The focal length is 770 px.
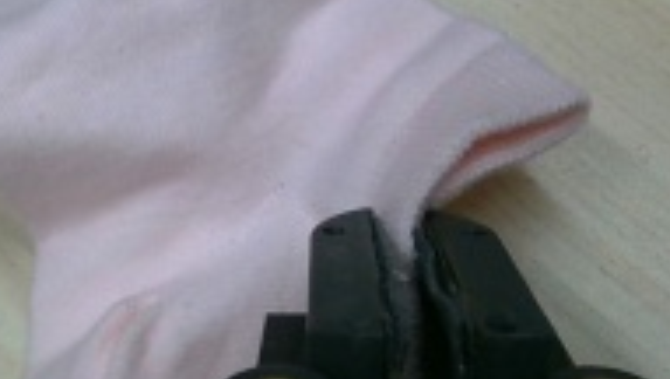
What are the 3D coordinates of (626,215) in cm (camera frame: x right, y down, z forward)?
(4.6, 0.4, 12.0)

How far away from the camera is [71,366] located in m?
0.10

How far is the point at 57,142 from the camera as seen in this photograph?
0.11 meters

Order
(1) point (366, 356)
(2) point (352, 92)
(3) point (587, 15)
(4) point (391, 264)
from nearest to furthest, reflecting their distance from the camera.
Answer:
(1) point (366, 356) → (4) point (391, 264) → (2) point (352, 92) → (3) point (587, 15)

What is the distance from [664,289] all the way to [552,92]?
38mm

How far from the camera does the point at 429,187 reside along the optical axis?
0.10 m

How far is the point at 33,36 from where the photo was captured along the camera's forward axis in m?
0.12

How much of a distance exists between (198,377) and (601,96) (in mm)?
80

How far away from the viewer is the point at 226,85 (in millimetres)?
113

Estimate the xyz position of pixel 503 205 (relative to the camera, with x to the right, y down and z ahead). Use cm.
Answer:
(2.6, 0.3, 11.8)

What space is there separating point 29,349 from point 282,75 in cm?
5.8

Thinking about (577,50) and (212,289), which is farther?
(577,50)

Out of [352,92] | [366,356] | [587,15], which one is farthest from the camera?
[587,15]

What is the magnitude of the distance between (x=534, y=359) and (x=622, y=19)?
84 millimetres

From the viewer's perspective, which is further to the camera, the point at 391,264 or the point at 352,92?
the point at 352,92

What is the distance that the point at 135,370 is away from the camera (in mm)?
98

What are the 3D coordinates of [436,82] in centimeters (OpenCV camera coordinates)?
(1.4, -1.5, 10.8)

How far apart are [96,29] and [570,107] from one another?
7.0 centimetres

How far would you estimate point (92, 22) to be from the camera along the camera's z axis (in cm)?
11.7

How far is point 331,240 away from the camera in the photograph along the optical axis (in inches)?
3.56

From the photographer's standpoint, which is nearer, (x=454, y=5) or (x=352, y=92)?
(x=352, y=92)

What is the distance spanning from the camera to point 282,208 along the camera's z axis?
0.10 metres

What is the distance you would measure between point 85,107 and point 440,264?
0.188 ft
